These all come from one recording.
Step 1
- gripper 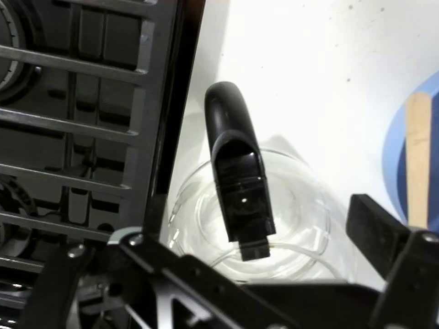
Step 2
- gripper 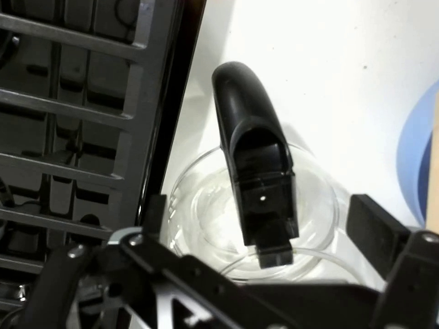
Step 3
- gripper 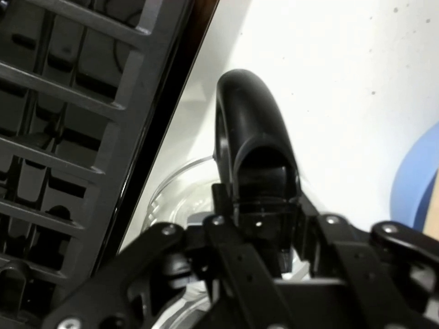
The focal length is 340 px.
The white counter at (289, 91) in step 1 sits 308 millimeters from the camera.
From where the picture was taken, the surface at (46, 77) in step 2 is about 283 millimeters away.
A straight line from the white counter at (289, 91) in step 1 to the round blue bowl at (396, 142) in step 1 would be 96 millimeters long.
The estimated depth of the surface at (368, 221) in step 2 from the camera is 146 millimeters.
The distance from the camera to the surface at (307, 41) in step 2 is 272 millimeters.
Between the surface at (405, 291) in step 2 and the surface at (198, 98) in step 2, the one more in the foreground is the surface at (405, 291) in step 2.
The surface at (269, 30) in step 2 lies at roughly 269 millimeters from the camera.
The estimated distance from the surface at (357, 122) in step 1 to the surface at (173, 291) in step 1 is 275 millimeters.
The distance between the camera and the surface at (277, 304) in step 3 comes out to 77 millimeters.
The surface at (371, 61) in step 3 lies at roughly 262 millimeters from the camera.
